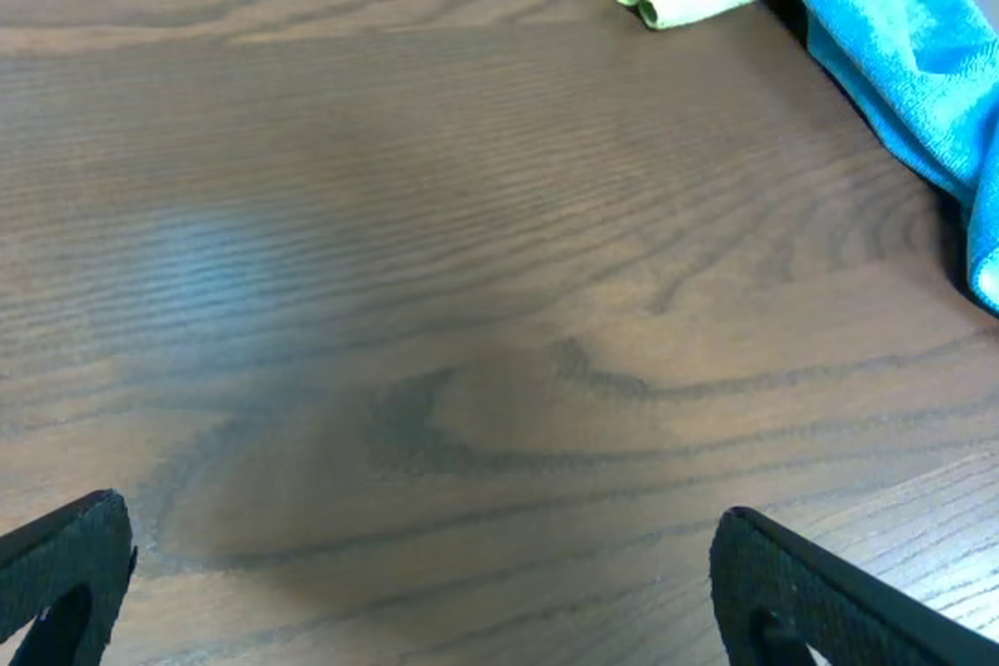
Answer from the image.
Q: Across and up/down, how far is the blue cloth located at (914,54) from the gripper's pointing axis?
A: Go 27.2 cm to the right and 7.4 cm up.
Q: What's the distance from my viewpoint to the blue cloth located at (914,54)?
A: About 32.9 cm.
